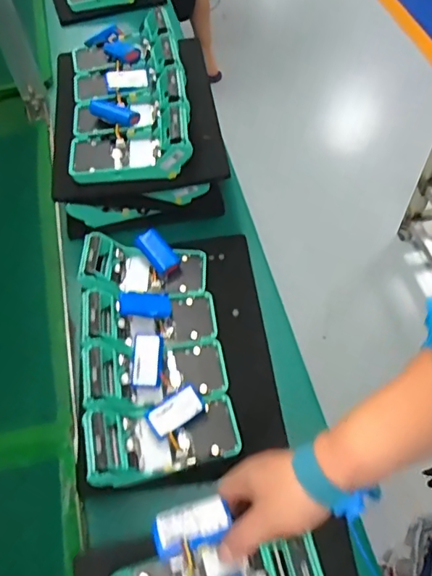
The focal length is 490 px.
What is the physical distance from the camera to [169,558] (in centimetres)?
40.1

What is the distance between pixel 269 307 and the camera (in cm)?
69.6

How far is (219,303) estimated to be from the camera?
0.69m

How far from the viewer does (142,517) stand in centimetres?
54.0

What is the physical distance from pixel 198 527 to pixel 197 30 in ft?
6.82

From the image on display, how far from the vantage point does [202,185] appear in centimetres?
72.0

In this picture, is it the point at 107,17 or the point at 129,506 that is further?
the point at 107,17

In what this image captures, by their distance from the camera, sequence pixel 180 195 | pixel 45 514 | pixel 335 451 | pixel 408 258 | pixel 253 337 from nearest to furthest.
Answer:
1. pixel 335 451
2. pixel 45 514
3. pixel 253 337
4. pixel 180 195
5. pixel 408 258

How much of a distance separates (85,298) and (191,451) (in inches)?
9.11

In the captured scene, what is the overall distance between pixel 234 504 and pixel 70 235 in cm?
48.9

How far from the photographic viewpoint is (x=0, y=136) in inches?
35.94

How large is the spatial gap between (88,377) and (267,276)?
29.8cm

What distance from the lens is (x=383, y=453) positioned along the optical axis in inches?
14.22

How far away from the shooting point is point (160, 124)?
0.67 meters

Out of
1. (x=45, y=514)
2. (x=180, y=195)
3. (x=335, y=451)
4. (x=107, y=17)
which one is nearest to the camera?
(x=335, y=451)

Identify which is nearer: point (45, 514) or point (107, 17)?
point (45, 514)

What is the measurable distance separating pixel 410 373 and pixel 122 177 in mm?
472

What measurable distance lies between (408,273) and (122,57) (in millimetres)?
1264

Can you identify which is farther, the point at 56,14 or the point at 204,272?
the point at 56,14

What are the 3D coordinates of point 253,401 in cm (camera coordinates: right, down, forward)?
(4.6, 13.9, 59.9)

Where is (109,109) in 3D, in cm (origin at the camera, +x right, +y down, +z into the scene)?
(-15.6, -26.2, 71.8)

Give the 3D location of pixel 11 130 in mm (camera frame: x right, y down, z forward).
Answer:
(-383, -294, 916)

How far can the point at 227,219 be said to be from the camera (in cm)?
77.6
